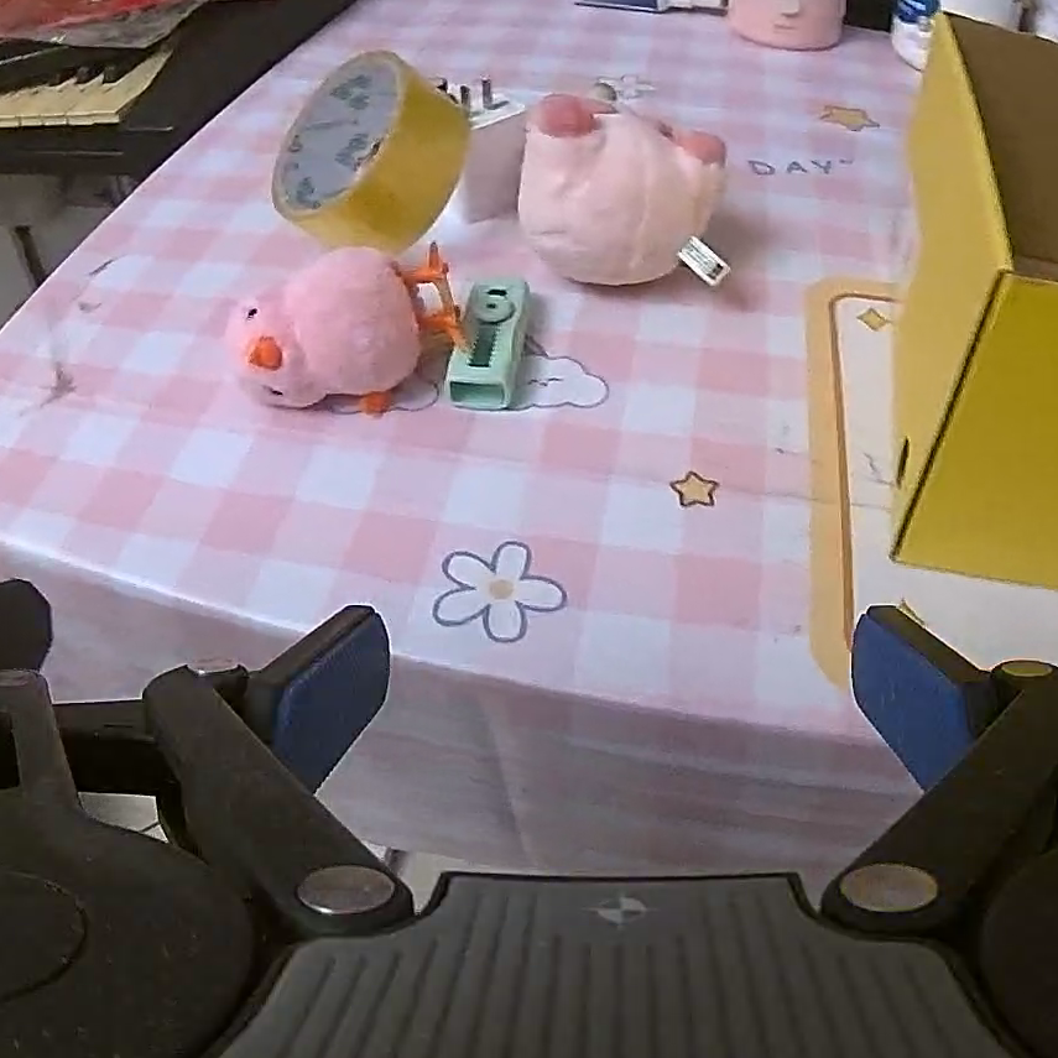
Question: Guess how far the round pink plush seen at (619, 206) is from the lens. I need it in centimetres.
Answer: 34.9 centimetres

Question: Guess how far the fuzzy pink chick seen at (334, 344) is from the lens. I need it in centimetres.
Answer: 31.0 centimetres

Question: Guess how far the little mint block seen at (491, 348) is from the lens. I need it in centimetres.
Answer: 33.9 centimetres

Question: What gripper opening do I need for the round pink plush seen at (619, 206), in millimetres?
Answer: 83 millimetres

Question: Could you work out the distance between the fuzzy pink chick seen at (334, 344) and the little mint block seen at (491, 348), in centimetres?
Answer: 5.9 centimetres

